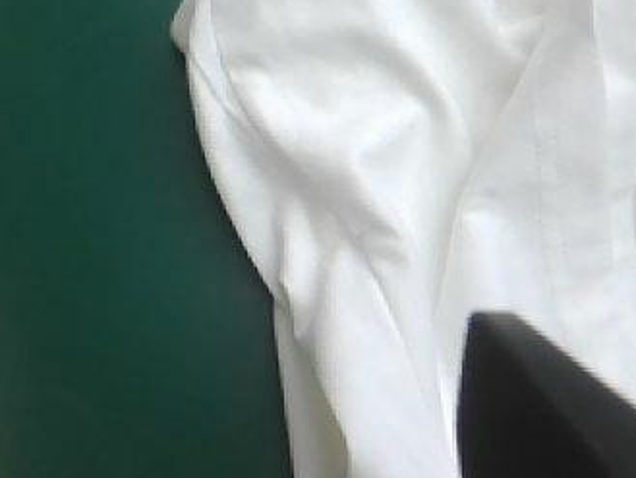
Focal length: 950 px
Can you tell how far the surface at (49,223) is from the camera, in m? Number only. 0.33
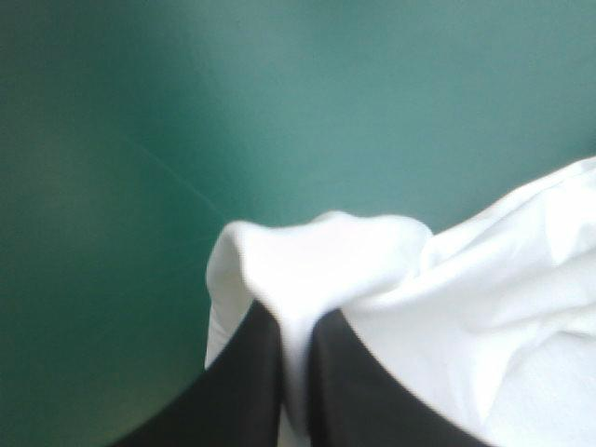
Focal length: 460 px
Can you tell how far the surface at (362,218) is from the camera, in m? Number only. 0.28
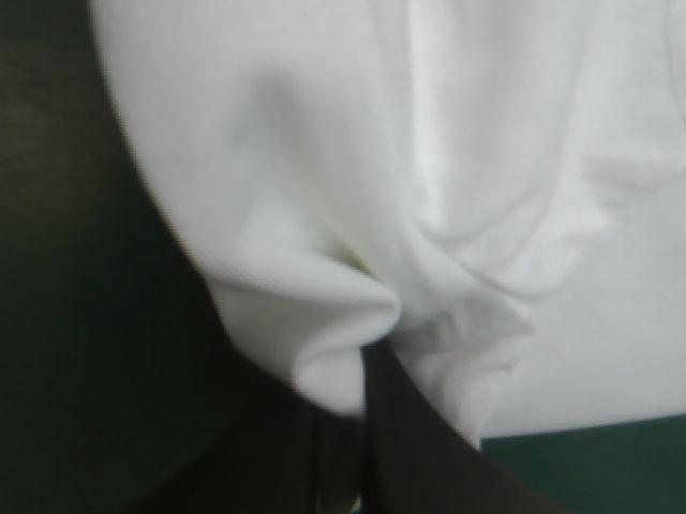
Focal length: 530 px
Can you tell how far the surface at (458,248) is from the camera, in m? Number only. 0.11
